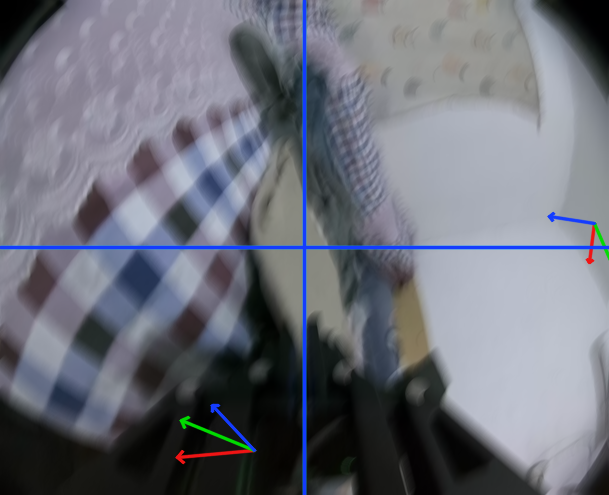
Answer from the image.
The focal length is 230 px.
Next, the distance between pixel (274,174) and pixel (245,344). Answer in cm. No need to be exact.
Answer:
Around 19 cm.
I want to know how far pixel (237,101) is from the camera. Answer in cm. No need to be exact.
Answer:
Around 20 cm.
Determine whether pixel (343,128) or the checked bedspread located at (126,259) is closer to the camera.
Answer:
The checked bedspread located at (126,259).
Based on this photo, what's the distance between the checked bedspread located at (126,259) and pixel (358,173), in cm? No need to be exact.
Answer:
Around 95 cm.
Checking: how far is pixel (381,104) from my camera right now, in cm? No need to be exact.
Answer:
Around 103 cm.
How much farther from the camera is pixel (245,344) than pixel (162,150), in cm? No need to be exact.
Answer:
Around 5 cm.
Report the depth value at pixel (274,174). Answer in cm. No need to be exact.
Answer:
Around 26 cm.
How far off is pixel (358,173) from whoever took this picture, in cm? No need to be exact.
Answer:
Around 90 cm.
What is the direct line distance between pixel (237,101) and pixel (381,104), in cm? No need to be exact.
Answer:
Around 121 cm.
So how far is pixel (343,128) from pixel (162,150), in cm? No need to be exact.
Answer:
Around 82 cm.
